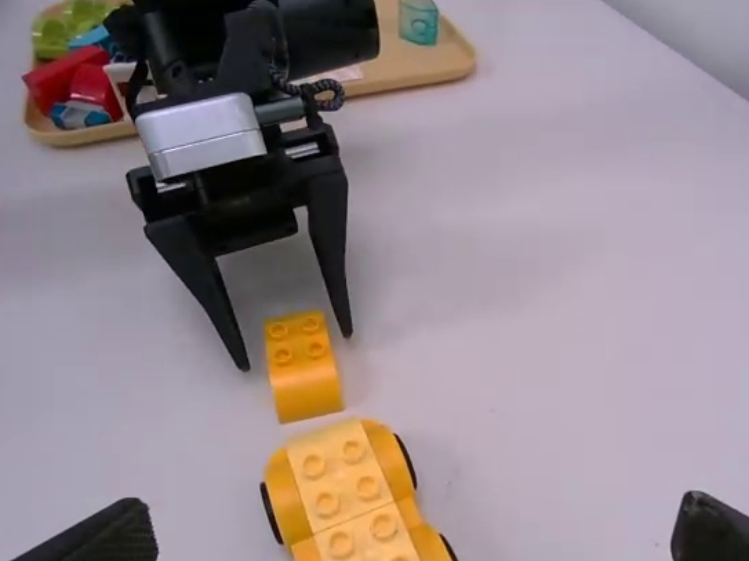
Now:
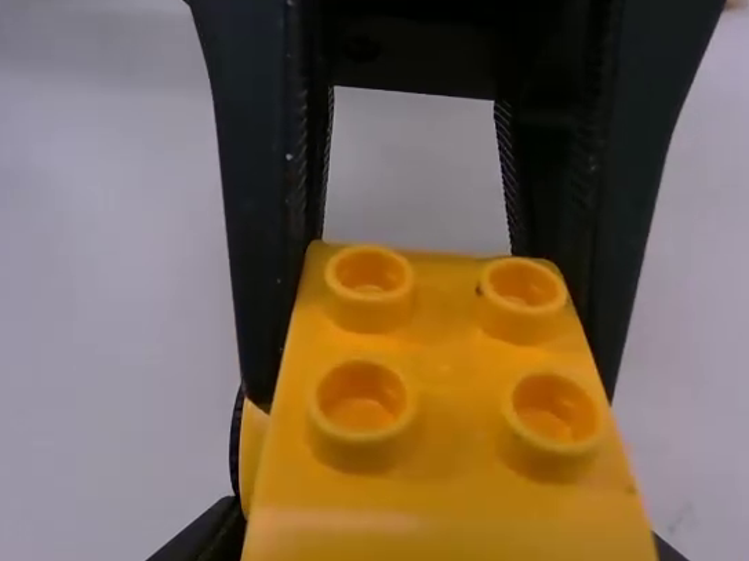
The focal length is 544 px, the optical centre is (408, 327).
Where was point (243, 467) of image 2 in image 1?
[282, 528]
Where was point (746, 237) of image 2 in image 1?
[494, 300]
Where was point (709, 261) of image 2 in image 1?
[475, 324]
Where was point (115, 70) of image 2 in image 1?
[53, 268]
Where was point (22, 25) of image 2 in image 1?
out of view
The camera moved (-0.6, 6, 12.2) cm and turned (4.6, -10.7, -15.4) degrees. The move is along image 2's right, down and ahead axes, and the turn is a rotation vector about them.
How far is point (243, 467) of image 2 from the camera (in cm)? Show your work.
Same point in image 1: (282, 528)
Lens distortion: small
Without the rotation = (282, 528) rotated by (-4.6, 10.7, 15.4) degrees = (328, 543)
Shift in x = 328 - 243 = 85 px
Pixels from centre = 328 - 408 = -80 px
Depth = (focal length * move right - pixels from centre * move ahead) / shift = (544 * (-0.6) - (-80) * 12.2) / 85 = (-326.4 - (-976)) / 85 = 649.6 / 85 = 7.6 cm
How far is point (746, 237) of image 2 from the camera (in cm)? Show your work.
Same point in image 1: (494, 300)
Lens distortion: small
Without the rotation = (494, 300) rotated by (-4.6, 10.7, 15.4) degrees = (600, 382)
Shift in x = 600 - 746 = -146 px
Pixels from centre = 600 - 408 = 192 px
Depth = (focal length * move right - pixels from centre * move ahead) / shift = (544 * (-0.6) - 192 * 12.2) / (-146) = (-326.4 - 2342.4) / (-146) = -2668.8 / (-146) = 18.3 cm
